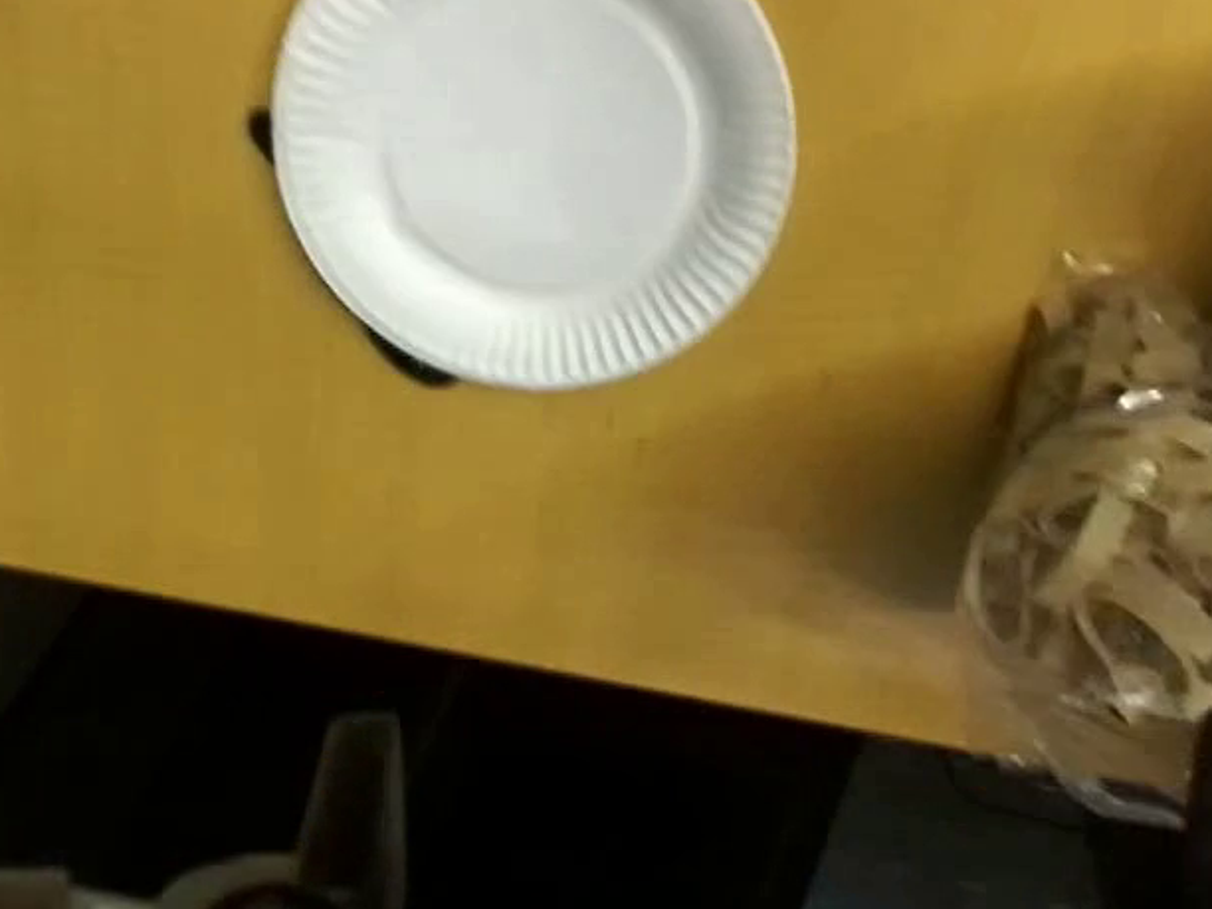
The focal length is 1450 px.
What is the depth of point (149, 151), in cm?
66.5
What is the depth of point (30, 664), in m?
1.122
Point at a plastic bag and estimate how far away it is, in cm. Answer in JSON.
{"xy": [1163, 605], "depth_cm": 53.6}
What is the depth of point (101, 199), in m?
0.682
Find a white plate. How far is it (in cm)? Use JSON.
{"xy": [529, 103], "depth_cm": 62.1}
